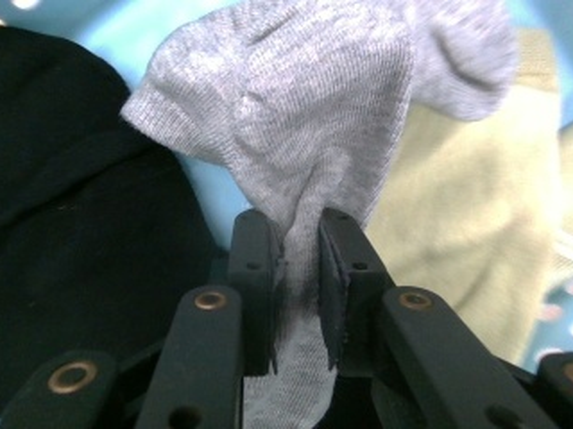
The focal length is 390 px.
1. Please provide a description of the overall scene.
A dark two-jawed gripper is positioned around a grey knitted item that resembles a sock. A black fabric item lies to the left and a pale yellow fabric item lies to the right. Beneath them is a light blue surface with pale dots.
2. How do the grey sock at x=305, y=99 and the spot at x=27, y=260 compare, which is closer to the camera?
grey sock
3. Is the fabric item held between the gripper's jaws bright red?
No, it is grey.
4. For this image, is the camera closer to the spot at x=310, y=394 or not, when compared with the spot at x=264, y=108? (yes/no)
no
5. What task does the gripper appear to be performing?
The gripper appears to be picking up or handling a piece of clothing among other fabric items.
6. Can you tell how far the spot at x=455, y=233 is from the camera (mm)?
146
